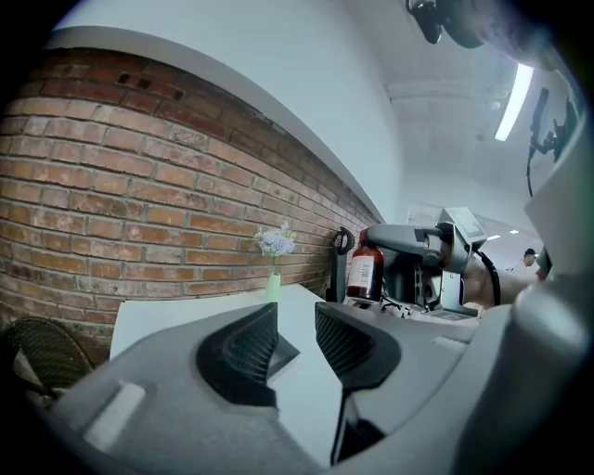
What's the distance from my viewpoint to the bottle at pixel (362, 273), in m? 0.167 m
Could you check which is nearer to the camera, pixel (182, 288) or pixel (319, 284)? pixel (182, 288)
In this picture, how far from the camera is pixel (219, 120), in m? 0.333 m
Give me the range from the camera to pixel (397, 204). (in m) 2.029 m
Which of these two is further from the camera: pixel (353, 245), pixel (209, 220)? pixel (353, 245)
how far away is pixel (199, 245) from the camera in this shot
(in m) 0.399 m
How far is pixel (209, 220) from the bottle at pixel (362, 273), in m? 0.446 m
